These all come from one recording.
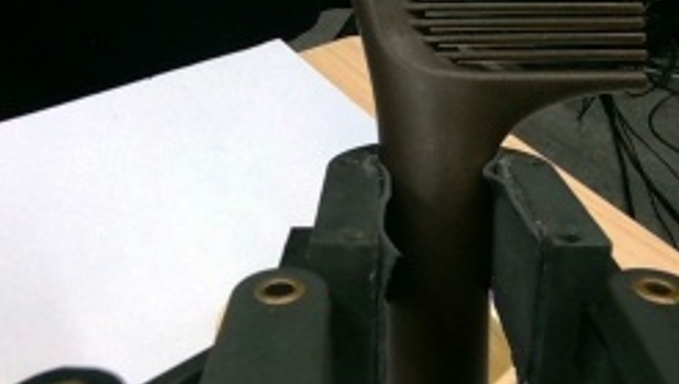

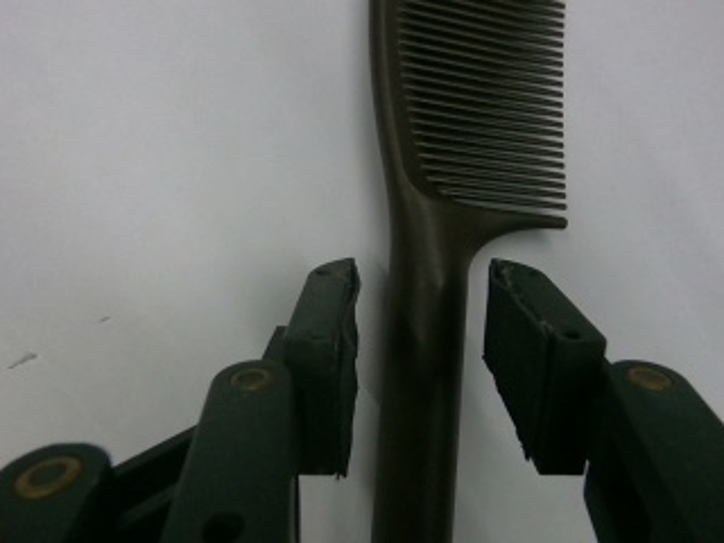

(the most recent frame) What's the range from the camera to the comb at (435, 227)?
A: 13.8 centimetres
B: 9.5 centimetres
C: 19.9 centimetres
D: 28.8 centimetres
B: 9.5 centimetres
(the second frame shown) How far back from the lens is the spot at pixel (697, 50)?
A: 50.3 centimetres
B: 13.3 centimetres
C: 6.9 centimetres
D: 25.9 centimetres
B: 13.3 centimetres
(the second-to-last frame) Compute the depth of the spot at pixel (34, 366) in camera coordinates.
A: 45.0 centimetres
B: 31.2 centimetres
B: 31.2 centimetres
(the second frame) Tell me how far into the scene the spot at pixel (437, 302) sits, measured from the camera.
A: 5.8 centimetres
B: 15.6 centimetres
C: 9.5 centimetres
C: 9.5 centimetres
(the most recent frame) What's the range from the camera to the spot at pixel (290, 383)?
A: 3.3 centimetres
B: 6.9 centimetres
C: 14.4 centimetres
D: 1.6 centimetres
B: 6.9 centimetres
